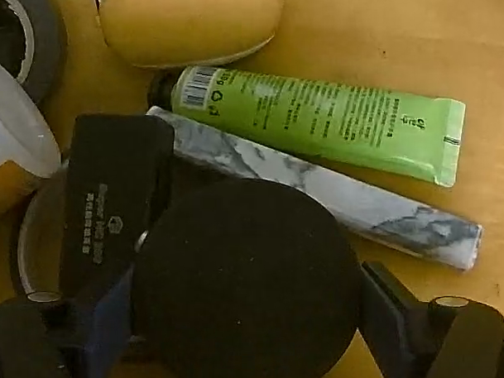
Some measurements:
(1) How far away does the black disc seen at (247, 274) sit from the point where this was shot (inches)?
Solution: The camera is 4.9 in from the black disc seen at (247, 274).
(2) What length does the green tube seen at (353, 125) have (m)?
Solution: Probably 0.110 m.
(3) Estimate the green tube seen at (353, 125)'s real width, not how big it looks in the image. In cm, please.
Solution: My estimate is 2.6 cm.
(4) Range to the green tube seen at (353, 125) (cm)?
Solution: 20.3 cm, roughly.
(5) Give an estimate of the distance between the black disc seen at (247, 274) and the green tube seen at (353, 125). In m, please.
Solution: Straight line: 0.090 m.
